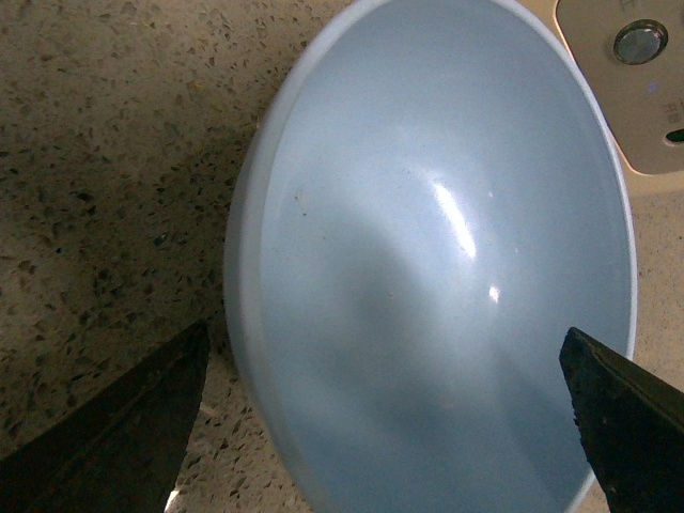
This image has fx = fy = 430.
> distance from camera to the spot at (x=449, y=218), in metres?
0.162
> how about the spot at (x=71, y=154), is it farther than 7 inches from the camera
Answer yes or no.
no
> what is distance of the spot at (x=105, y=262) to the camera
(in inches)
4.0
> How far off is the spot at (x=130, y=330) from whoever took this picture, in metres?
0.105
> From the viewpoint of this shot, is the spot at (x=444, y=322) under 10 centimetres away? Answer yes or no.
no
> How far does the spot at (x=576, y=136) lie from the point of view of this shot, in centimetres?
13.3
